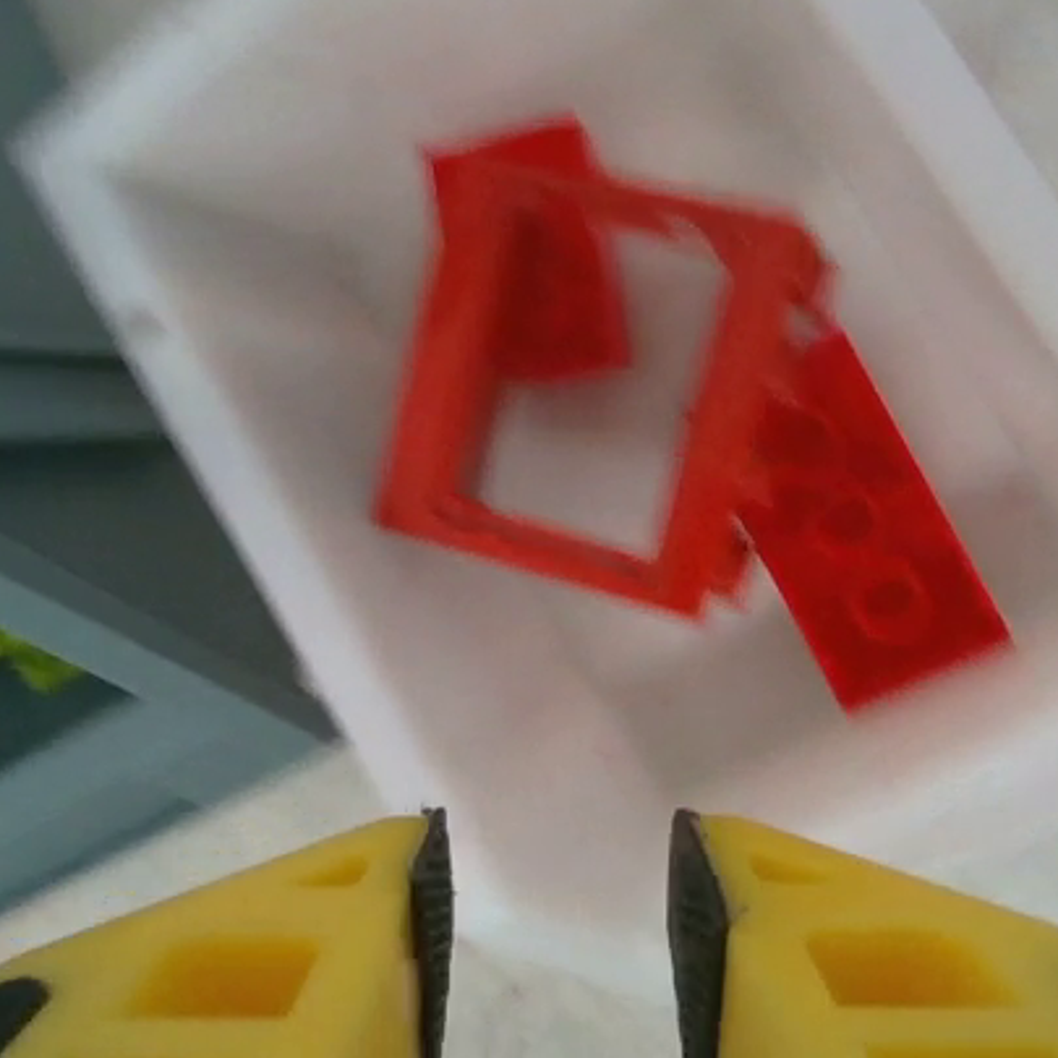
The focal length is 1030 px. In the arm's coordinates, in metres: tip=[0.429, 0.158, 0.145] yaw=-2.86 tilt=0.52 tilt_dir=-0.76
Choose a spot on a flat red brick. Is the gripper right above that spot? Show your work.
Flat red brick: pixel (868, 544)
Where the gripper would land: (722, 638)
Error right in the image ≈ 0.028 m
Error up in the image ≈ 0.022 m
Image right, in the arm's axes = (cos(yaw), sin(yaw)) = (cos(-2.86), sin(-2.86)) = (-0.961, -0.278)
Image up, in the arm's axes = (-sin(yaw), cos(yaw)) = (0.278, -0.961)
Move = error right × image right + error up × image up = 0.028 × (-0.961, -0.278) + 0.022 × (0.278, -0.961) = (-0.021, -0.029) m
Target = tip + move = (0.429, 0.158) + (-0.021, -0.029) = (0.408, 0.129) m
Length of the move = √((-0.021)² + (-0.029)²) = 0.036 m
Lined up (within 0.02 m)? 0.036 ≥ 0.02, so no
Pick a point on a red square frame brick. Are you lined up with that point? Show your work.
Red square frame brick: pixel (581, 374)
Where the gripper would land: (722, 638)
Error right in the image ≈ -0.025 m
Error up in the image ≈ 0.054 m
Image right, in the arm's axes = (cos(yaw), sin(yaw)) = (cos(-2.86), sin(-2.86)) = (-0.961, -0.278)
Image up, in the arm's axes = (-sin(yaw), cos(yaw)) = (0.278, -0.961)
Move = error right × image right + error up × image up = -0.025 × (-0.961, -0.278) + 0.054 × (0.278, -0.961) = (0.039, -0.045) m
Target = tip + move = (0.429, 0.158) + (0.039, -0.045) = (0.468, 0.113) m
Length of the move = √(0.039² + (-0.045)²) = 0.060 m
Lined up (within 0.02 m)? 0.060 ≥ 0.02, so no
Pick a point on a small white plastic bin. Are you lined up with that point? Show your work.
Small white plastic bin: pixel (1038, 309)
Where the gripper would land: (722, 638)
Error right in the image ≈ 0.047 m
Error up in the image ≈ 0.055 m
Image right, in the arm's axes = (cos(yaw), sin(yaw)) = (cos(-2.86), sin(-2.86)) = (-0.961, -0.278)
Image up, in the arm's axes = (-sin(yaw), cos(yaw)) = (0.278, -0.961)
Move = error right × image right + error up × image up = 0.047 × (-0.961, -0.278) + 0.055 × (0.278, -0.961) = (-0.030, -0.066) m
Target = tip + move = (0.429, 0.158) + (-0.030, -0.066) = (0.399, 0.092) m
Length of the move = √((-0.030)² + (-0.066)²) = 0.072 m
Lined up (within 0.02 m)? 0.072 ≥ 0.02, so no
